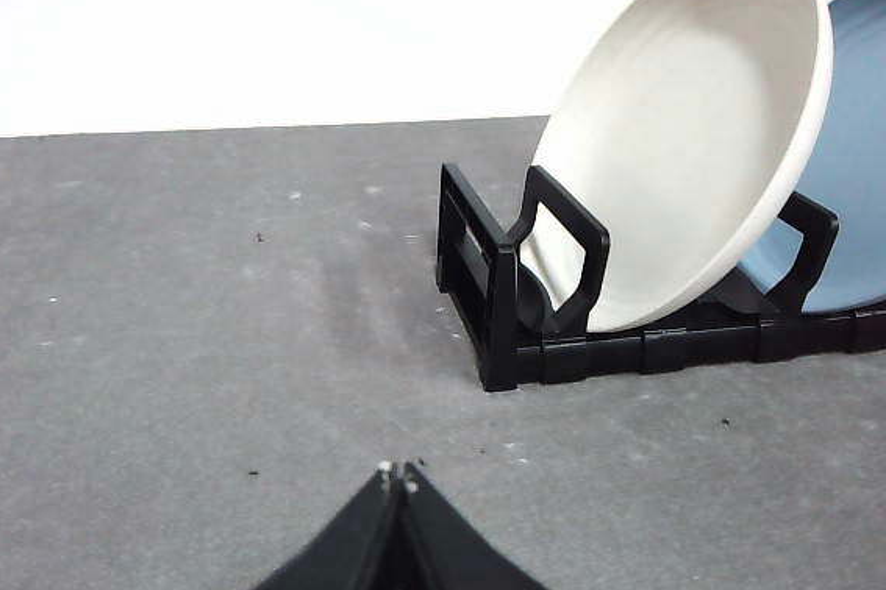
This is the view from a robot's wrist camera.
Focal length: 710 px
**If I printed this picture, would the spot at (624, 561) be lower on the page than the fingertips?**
Yes.

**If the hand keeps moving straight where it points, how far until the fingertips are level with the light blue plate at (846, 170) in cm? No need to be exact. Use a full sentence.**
Depth-wise, along the approach, the light blue plate at (846, 170) lies in front of the fingers by 29 cm.

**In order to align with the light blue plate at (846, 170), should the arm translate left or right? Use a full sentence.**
To center on the light blue plate at (846, 170), the arm must translate right.

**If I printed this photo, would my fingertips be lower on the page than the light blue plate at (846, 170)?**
Yes.

